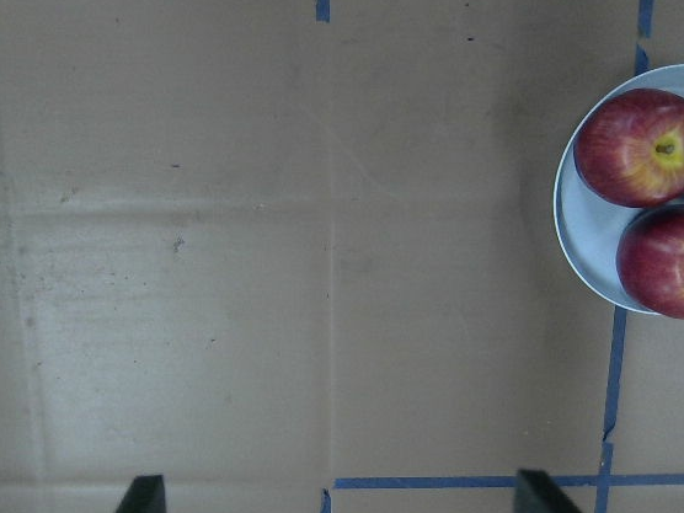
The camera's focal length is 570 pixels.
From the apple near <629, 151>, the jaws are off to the left as seen in the photo.
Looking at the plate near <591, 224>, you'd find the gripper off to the left in this shot.
